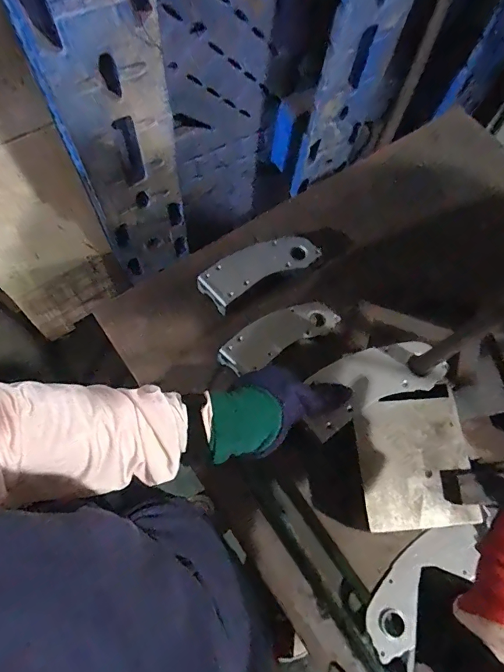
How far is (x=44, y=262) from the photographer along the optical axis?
972 millimetres

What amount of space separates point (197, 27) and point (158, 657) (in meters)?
0.74

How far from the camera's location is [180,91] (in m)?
0.72

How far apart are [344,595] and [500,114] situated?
1.31 metres

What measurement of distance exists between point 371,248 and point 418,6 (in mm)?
383

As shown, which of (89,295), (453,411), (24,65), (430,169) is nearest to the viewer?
(453,411)

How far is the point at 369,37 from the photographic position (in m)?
0.67

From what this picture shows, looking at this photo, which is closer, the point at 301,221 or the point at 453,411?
the point at 453,411

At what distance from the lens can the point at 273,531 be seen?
1.679 ft

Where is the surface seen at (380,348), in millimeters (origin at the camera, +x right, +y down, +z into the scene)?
(144, 14, 472)

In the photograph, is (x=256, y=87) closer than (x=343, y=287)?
No

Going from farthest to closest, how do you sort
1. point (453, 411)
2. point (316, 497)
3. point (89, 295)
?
point (89, 295) → point (316, 497) → point (453, 411)

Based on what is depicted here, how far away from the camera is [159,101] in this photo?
0.56 meters

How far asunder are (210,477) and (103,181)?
1.521 feet

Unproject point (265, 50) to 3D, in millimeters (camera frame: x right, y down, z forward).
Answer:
(23, -489, 726)

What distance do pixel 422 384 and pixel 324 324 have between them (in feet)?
0.61

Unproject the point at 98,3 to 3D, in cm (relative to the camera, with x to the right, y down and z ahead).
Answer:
(-15.5, -33.5, 42.7)

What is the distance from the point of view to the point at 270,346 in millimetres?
593

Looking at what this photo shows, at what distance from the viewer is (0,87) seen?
61.7cm

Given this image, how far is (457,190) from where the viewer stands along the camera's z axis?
75.2 cm

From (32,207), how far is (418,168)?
0.72 m

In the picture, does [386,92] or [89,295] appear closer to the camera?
[386,92]

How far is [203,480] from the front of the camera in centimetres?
50.5
